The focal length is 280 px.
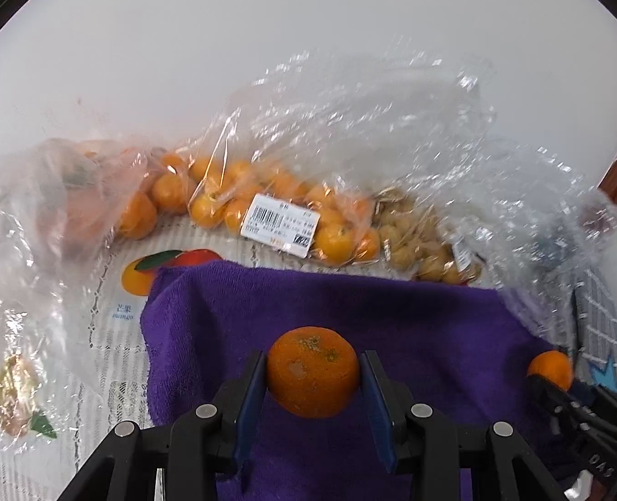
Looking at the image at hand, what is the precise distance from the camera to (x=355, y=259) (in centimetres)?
23.5

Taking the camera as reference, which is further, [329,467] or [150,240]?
[150,240]

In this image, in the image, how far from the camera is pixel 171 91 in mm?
227

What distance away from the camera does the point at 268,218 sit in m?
0.224

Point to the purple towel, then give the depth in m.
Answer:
(409, 317), 0.202 m

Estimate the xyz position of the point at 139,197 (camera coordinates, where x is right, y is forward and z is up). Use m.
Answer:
(-0.137, 0.198, 0.048)

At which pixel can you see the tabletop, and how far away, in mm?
(121, 350), 148 mm

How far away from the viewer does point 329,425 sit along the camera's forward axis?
5.71 inches

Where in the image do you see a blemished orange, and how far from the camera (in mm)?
(313,370), 99 mm

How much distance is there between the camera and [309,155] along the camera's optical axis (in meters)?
0.235

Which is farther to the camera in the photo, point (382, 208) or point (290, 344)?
point (382, 208)

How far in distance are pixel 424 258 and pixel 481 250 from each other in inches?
2.26

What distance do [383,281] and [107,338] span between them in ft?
0.657

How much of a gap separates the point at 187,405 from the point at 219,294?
7.0 cm

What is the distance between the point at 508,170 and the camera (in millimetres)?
208

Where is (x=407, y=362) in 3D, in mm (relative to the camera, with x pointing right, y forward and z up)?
(73, 186, -81)

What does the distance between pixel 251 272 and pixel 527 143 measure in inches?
16.38

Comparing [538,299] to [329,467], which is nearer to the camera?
[329,467]

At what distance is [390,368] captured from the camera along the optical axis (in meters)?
0.180

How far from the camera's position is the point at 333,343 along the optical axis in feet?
0.361
